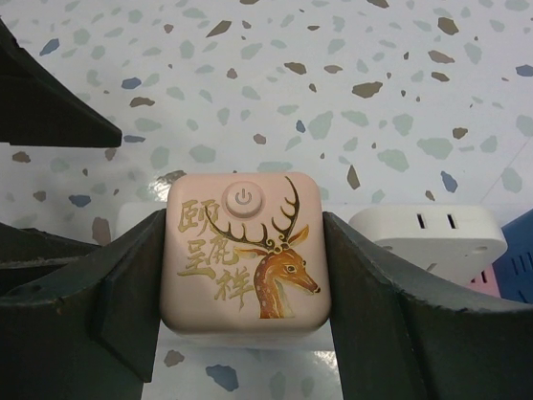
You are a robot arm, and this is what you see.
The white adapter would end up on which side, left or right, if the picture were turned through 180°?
left
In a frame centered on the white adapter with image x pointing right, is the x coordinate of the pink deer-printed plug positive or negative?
negative
